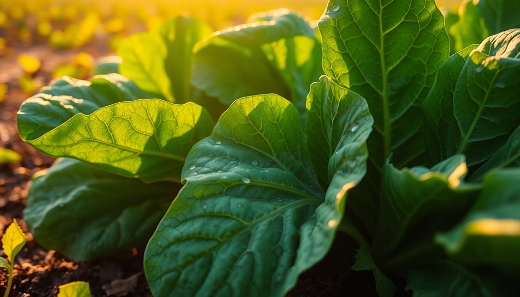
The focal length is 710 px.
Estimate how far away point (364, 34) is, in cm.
64.4
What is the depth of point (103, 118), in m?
0.639
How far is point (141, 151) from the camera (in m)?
0.674
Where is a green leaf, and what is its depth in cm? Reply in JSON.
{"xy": [131, 138], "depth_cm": 66.1}
